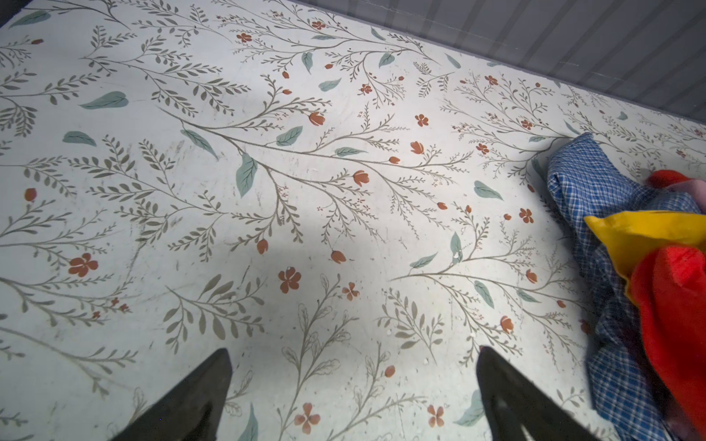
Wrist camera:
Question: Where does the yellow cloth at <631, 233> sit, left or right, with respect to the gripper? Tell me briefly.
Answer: Relative to my fingers, the yellow cloth at <631, 233> is on my right.

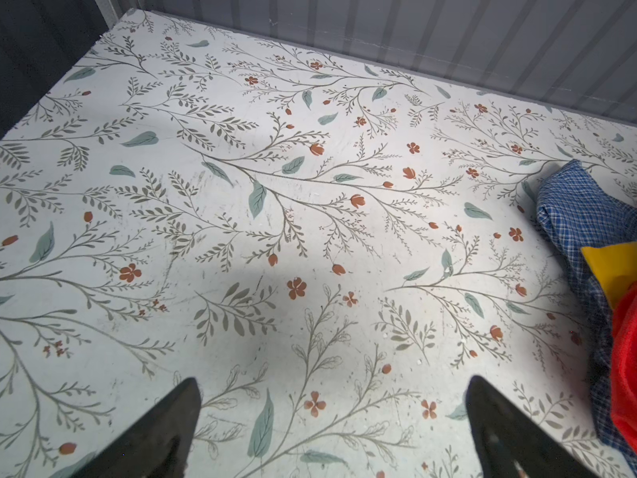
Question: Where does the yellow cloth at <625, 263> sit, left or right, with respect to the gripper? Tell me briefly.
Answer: Relative to my fingers, the yellow cloth at <625, 263> is on my right.

